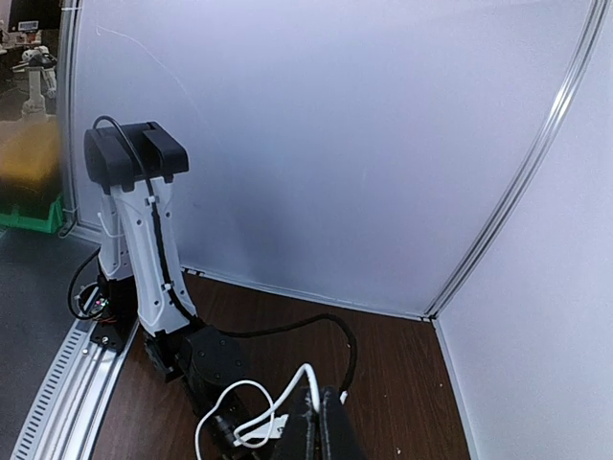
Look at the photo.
The distance from the camera to point (237, 89) is 55 cm.
Looking through the camera, point (210, 138) is about 60 cm away.
Point (216, 80) lies at roughly 53 cm from the camera.
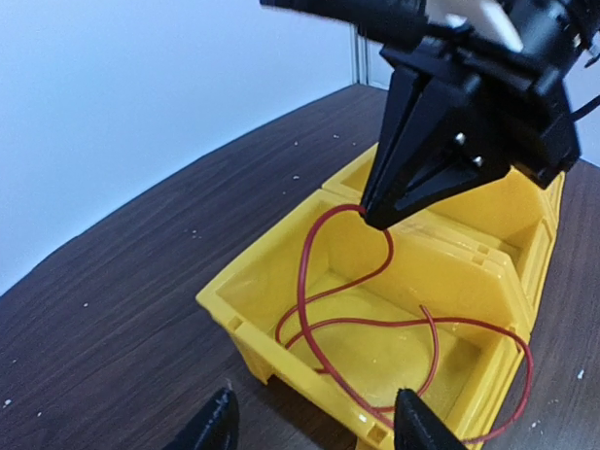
The distance from the camera to point (473, 153) is 13 cm.
Looking through the camera, point (152, 341) is about 25 cm away.
Point (361, 73) lies at roughly 65 cm from the camera.
